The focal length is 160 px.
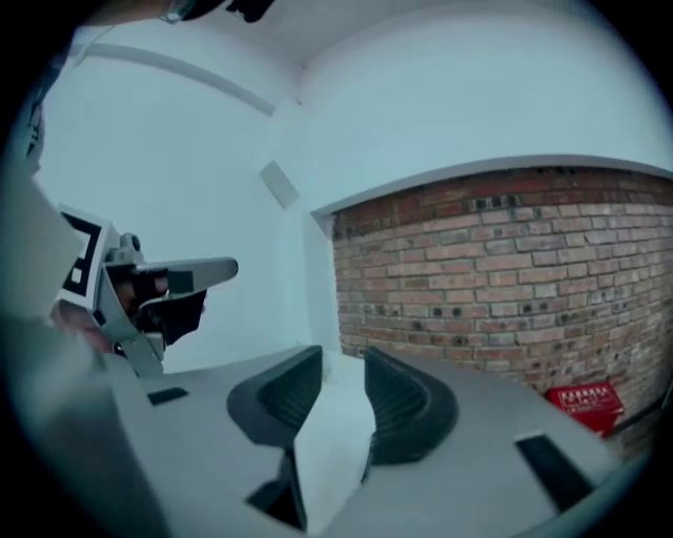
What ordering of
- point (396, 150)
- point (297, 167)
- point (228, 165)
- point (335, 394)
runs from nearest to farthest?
point (335, 394), point (396, 150), point (228, 165), point (297, 167)

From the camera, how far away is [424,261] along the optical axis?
2.054ft

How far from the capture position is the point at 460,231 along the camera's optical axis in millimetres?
539

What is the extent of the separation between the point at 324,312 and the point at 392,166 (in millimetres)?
749

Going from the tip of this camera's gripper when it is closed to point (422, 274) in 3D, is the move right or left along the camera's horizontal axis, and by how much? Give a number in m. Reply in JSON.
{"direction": "right", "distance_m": 0.358}

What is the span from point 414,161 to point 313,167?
1.713ft

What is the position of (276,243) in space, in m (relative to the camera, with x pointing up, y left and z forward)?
(0.125, 0.333, 0.784)

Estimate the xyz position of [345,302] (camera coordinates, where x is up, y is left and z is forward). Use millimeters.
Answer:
(-191, -30, 852)

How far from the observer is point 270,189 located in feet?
2.506

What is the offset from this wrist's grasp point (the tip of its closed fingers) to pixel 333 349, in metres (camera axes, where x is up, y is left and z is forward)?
(-0.416, 0.028, 0.735)

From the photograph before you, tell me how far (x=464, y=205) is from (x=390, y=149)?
375 mm

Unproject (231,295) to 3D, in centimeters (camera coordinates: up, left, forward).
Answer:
(-11.8, 44.7, 57.4)

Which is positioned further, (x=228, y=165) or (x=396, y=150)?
(x=228, y=165)

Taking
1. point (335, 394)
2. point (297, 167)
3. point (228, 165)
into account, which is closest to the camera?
point (335, 394)

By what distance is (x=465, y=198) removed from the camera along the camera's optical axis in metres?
0.518

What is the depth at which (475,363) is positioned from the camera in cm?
47.6

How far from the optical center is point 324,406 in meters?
0.335

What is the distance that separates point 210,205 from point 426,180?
0.874 meters

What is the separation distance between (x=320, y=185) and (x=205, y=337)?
0.840m

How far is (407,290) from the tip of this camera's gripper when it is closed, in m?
0.640

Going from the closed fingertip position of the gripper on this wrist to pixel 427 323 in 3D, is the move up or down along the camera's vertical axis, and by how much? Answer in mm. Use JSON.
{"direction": "down", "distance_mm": 188}

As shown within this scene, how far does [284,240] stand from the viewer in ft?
2.663

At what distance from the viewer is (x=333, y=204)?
72.8 centimetres

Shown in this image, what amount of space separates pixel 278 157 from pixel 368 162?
1.424 feet

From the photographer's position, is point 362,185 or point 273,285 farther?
point 273,285

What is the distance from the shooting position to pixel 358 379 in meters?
0.443

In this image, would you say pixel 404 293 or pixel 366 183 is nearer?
pixel 366 183
